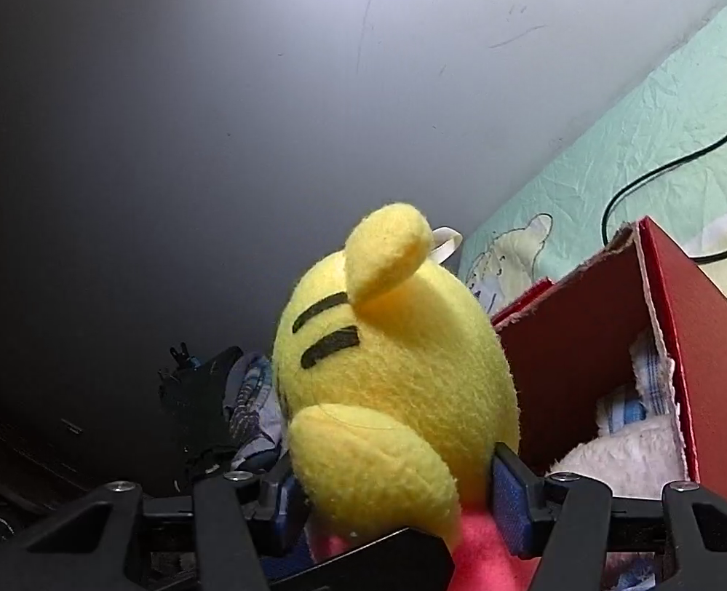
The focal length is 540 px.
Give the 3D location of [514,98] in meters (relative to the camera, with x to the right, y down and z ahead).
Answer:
(0.161, -0.215, 0.545)

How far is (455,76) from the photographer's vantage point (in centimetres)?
54.6

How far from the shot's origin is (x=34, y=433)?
1.846 meters

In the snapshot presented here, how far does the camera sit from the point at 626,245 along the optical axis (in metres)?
0.183

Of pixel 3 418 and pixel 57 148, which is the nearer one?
pixel 57 148

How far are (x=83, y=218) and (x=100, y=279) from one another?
0.151 m

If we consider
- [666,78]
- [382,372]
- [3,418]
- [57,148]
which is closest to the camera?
[382,372]

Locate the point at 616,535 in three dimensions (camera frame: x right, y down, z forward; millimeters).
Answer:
(44, 42, 81)

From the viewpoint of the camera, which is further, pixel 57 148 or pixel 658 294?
pixel 57 148

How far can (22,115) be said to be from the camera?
0.712m

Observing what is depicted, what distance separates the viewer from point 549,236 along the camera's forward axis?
50.3 centimetres

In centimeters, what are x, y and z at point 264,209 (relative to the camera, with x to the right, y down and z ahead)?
(-14.0, -12.2, 75.1)

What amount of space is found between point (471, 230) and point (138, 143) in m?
0.483

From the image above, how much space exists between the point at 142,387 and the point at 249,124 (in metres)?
0.839

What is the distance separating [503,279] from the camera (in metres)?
0.540

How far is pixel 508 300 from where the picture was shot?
0.506 meters

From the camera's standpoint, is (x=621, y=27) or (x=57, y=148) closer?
(x=621, y=27)

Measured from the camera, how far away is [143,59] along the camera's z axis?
60.8 cm

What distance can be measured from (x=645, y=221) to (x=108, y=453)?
1936 millimetres

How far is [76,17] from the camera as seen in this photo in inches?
22.53

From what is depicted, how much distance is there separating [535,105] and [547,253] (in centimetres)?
18.4

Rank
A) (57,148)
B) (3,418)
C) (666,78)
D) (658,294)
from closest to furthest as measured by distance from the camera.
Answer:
1. (658,294)
2. (666,78)
3. (57,148)
4. (3,418)

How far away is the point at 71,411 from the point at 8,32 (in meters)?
1.261
